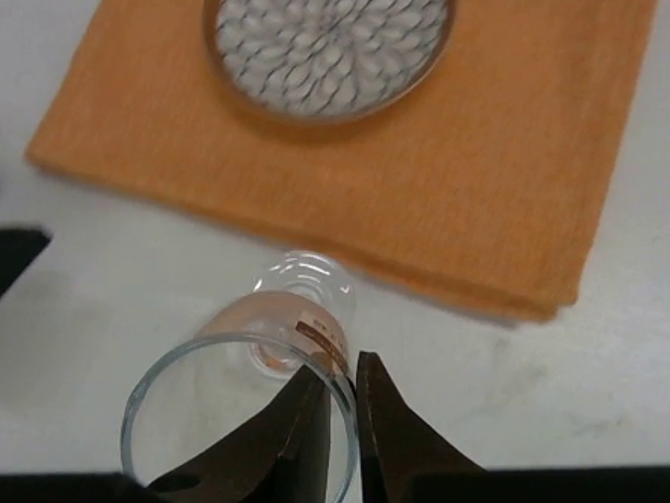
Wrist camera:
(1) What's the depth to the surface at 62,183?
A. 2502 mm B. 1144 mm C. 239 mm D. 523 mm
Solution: D.
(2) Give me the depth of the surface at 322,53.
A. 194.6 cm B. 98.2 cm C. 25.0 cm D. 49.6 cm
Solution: D.
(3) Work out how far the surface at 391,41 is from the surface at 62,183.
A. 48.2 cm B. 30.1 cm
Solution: B.
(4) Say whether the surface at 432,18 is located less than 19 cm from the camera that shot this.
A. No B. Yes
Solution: A.
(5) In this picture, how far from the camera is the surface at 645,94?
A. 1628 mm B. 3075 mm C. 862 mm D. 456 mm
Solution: D.
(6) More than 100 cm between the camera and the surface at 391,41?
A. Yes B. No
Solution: B.
